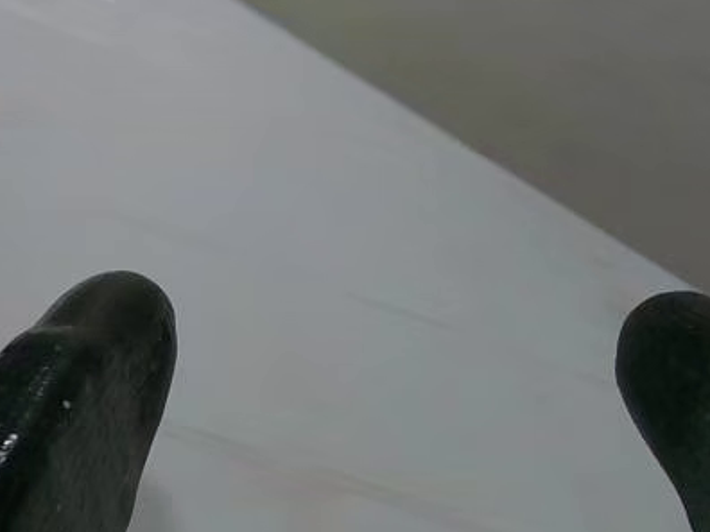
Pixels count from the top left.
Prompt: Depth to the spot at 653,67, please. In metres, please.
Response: Close to 0.834 metres.

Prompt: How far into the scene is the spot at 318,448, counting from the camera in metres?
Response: Estimated at 0.223 metres.

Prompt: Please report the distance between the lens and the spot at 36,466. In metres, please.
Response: Estimated at 0.061 metres.

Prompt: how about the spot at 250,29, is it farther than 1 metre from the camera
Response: No.

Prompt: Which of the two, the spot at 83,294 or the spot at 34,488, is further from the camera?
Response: The spot at 83,294 lies farther out.

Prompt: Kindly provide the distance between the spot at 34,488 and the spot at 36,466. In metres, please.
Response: Estimated: 0.002 metres.

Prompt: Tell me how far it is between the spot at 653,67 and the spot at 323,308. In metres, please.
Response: 0.693 metres or so.

